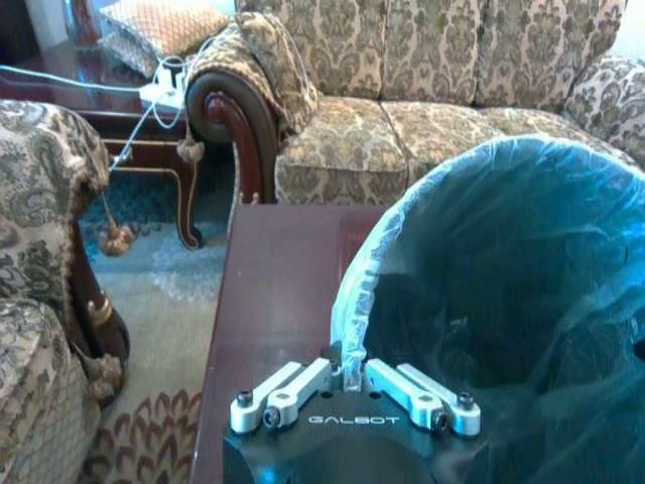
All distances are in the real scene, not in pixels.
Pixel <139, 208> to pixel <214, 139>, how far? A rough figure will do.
around 74 centimeters
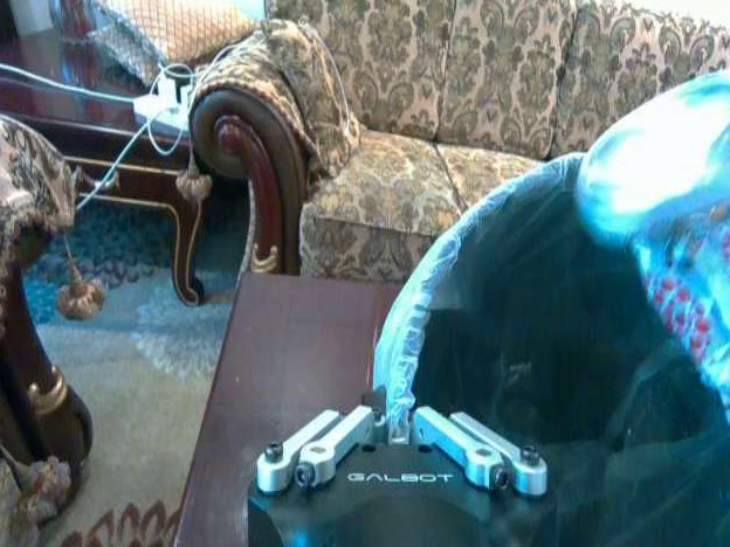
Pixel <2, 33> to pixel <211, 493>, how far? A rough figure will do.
around 199 centimeters
